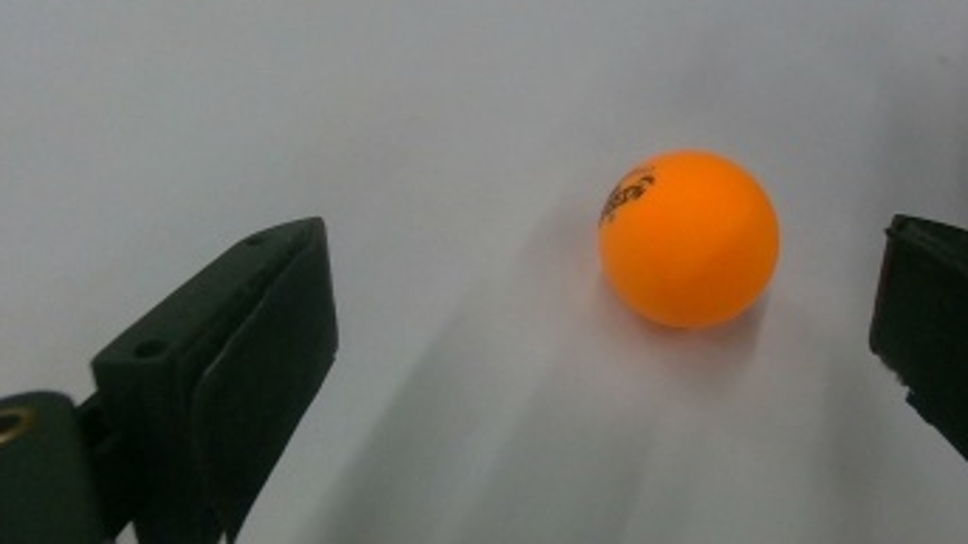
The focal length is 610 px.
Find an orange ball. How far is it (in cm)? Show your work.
Position in the image: (687, 226)
Endpoints: (599, 238), (777, 238)
Apparent span = 777 - 599 = 178 px
Real span ≈ 3.7 cm
Distance = focal length * real span / apparent span = 610 * 3.7 / 178 = 12.7 cm
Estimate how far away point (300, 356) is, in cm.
8.2
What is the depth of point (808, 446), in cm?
13.4
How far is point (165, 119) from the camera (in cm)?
17.3
